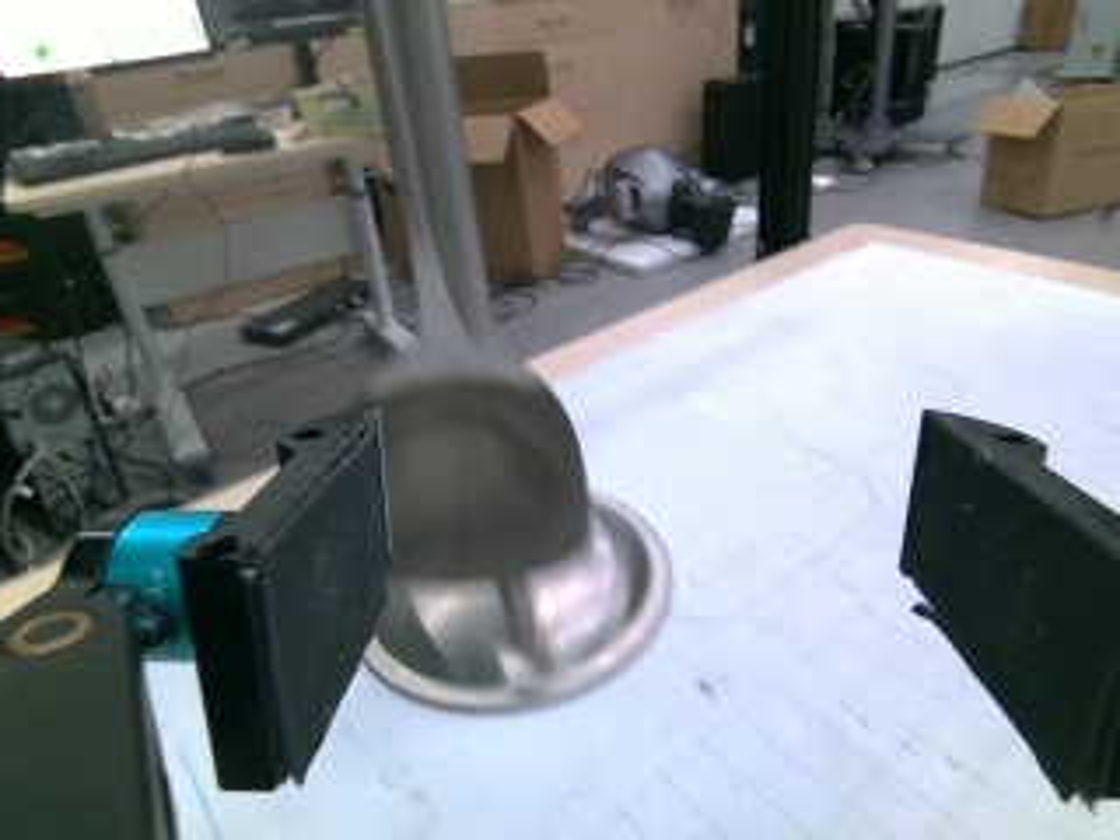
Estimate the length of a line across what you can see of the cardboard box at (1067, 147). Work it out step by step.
Real size ≈ 41.2 cm
Edge pixels: (1065, 216), (1070, 86)
Apparent size = √((1070 - 1065)² + (216 - 86)²) = 130 px
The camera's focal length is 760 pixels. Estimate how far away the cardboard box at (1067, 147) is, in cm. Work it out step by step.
Depth = focal length × real size / apparent size = 760 × 41.2 / 130 = 240.9 cm
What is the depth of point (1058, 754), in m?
0.07
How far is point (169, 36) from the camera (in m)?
1.48
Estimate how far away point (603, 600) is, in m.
0.34
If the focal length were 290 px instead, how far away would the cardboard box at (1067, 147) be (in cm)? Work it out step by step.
Depth = focal length × real size / apparent size = 290 × 41.2 / 130 = 91.9 cm
